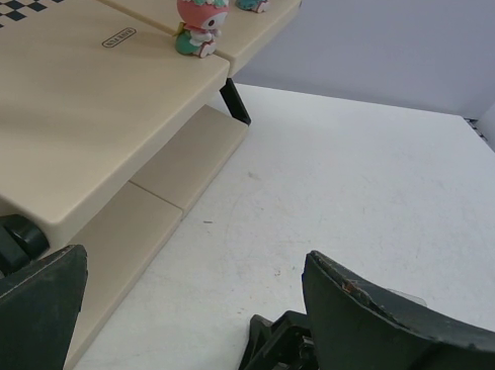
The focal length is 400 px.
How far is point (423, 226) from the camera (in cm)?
63.9
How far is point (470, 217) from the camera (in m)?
0.687
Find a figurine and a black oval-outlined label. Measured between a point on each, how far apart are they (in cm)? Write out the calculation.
Figurine: pixel (202, 2), depth ≈ 29.7 cm
Black oval-outlined label: pixel (121, 35), depth ≈ 33.4 cm
Gap across the image ≈ 6.9 cm
Depth gap = 33.4 - 29.7 = 3.7 cm
Total distance = sqrt(gap across the image^2 + depth gap^2) = sqrt(6.9^2 + 3.7^2) = 7.8 cm
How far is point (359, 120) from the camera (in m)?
0.809
